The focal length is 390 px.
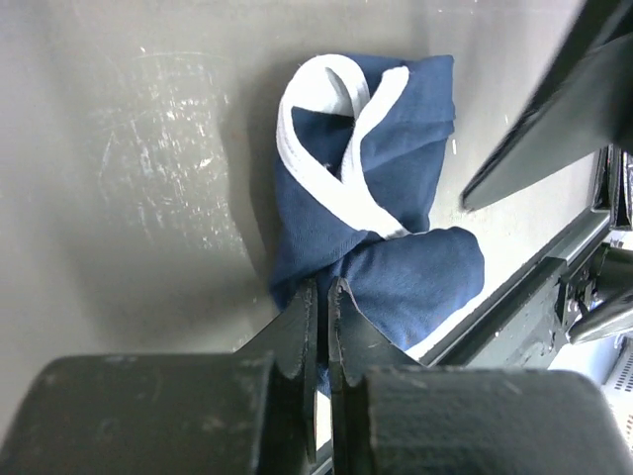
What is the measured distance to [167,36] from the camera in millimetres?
101

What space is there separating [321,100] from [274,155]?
0.024m

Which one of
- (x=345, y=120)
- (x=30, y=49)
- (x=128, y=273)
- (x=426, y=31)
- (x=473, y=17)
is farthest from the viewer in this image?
(x=473, y=17)

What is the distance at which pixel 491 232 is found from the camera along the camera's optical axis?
0.260 metres

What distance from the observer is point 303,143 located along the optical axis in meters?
0.125

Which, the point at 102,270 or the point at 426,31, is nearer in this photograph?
the point at 102,270

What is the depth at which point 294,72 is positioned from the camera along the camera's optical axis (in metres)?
0.130

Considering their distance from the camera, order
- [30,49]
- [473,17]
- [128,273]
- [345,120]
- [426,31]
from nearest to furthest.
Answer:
[30,49], [128,273], [345,120], [426,31], [473,17]

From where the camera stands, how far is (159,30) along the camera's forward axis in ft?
0.328

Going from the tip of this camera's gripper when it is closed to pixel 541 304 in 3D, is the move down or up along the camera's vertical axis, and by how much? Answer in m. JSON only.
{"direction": "down", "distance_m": 0.043}

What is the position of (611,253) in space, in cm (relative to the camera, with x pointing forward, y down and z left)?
(42.2, 1.7, -32.0)

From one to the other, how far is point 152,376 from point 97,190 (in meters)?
0.082

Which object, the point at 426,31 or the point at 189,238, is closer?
the point at 189,238

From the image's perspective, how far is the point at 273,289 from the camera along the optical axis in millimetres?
138

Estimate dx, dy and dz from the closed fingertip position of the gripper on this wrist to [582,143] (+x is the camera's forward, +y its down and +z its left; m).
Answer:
(0.022, -0.061, -0.116)

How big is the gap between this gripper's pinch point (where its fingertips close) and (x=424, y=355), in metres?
0.125

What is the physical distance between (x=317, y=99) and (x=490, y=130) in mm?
146

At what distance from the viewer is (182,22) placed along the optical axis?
10.3 centimetres

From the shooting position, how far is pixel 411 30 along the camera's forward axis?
165mm

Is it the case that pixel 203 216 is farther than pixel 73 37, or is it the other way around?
pixel 203 216

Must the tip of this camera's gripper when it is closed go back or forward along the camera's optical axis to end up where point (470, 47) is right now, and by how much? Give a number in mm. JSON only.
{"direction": "forward", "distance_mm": 48}

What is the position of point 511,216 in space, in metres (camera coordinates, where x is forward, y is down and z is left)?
(0.278, -0.016, -0.138)

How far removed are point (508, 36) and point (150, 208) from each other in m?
0.222

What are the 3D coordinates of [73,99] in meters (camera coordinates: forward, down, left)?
(0.091, -0.033, 0.059)

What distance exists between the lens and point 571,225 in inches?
15.13

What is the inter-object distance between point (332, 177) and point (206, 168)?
3.8 centimetres

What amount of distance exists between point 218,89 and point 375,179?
0.063 m
